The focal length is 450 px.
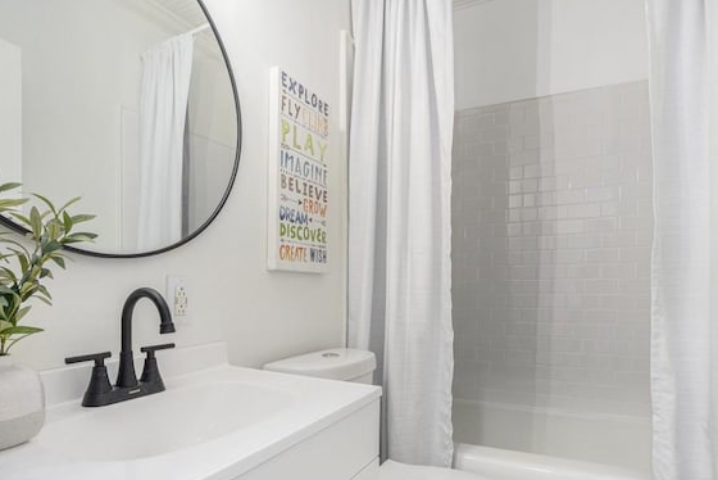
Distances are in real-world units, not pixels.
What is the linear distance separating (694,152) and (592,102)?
1.02 metres

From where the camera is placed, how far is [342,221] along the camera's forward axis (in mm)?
1886

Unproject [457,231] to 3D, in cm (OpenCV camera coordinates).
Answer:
(57, -5, 262)

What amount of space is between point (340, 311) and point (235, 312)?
624mm

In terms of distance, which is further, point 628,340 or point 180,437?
point 628,340

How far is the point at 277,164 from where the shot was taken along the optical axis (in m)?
1.46

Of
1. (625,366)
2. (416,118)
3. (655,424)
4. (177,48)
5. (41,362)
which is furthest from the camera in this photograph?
(625,366)

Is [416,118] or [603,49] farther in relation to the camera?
[603,49]

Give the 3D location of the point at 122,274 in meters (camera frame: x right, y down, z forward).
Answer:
(-0.51, 0.07, 1.00)

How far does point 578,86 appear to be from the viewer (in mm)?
2309

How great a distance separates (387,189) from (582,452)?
1556 mm

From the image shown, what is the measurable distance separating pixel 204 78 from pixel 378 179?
0.82 metres

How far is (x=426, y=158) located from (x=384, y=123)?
0.88ft

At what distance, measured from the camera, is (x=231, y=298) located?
129 cm

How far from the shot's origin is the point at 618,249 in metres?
2.22

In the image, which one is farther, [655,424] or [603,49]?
[603,49]

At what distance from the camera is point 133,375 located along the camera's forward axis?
3.08 feet

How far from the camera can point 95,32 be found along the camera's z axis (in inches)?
37.9

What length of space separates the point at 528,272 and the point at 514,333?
1.10 feet

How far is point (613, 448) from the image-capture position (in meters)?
2.06

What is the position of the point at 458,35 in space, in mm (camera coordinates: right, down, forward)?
(571, -1172, 2600)

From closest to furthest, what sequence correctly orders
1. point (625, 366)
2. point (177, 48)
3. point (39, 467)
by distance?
point (39, 467) < point (177, 48) < point (625, 366)

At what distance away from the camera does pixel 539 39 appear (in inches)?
93.8
